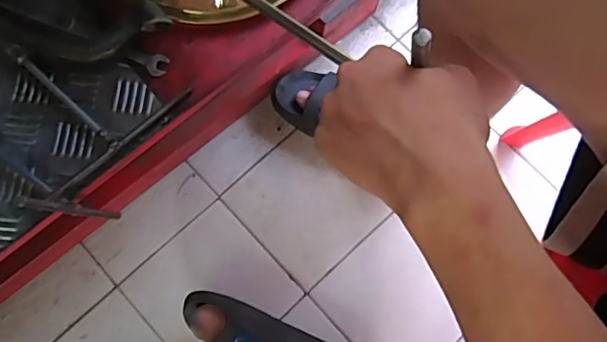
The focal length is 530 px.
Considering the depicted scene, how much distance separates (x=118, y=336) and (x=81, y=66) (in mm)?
427

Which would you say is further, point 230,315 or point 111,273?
point 111,273

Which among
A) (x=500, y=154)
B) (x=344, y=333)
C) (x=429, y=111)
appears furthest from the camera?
(x=500, y=154)

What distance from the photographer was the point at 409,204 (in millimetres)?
254

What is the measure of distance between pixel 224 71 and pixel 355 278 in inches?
15.80

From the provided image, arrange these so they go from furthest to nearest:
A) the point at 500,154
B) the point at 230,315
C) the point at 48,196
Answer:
the point at 500,154 → the point at 230,315 → the point at 48,196

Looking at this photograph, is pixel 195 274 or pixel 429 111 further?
pixel 195 274

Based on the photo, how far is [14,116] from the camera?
0.50 meters

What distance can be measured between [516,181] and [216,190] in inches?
18.74

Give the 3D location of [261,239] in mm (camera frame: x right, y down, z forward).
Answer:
(-65, 105, 809)

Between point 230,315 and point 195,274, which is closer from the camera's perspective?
point 230,315

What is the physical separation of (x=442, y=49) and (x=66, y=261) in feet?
2.05

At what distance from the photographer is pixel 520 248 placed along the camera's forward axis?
234 millimetres

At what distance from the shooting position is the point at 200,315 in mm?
700

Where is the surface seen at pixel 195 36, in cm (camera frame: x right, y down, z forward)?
(-10.8, -13.4, 52.8)

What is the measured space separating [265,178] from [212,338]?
252mm

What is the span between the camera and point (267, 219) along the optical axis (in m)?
0.81

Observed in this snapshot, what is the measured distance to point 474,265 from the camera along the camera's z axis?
0.23 metres

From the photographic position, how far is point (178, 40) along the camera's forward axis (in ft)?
1.73

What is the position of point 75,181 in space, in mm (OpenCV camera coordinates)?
(-202, 9, 463)

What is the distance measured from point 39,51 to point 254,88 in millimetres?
352

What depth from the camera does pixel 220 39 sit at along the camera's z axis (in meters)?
0.53

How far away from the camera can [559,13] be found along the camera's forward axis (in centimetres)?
33.0
